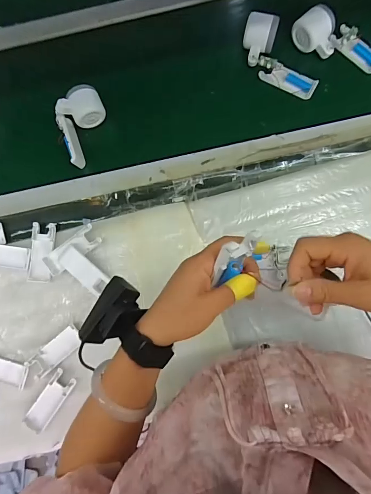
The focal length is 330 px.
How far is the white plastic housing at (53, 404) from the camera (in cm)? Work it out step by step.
Opposite edges: (74, 378), (36, 433)
True size ≈ 11.2 cm
Apparent size = √((74 - 36)² + (433 - 378)²) = 67 px
Depth = focal length · true size / apparent size = 330 · 11.2 / 67 = 55.2 cm
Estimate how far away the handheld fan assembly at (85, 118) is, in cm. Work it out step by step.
Opposite edges: (59, 98), (84, 167)
True size ≈ 13.5 cm
Apparent size = √((84 - 59)² + (167 - 98)²) = 73 px
Depth = focal length · true size / apparent size = 330 · 13.5 / 73 = 61.0 cm
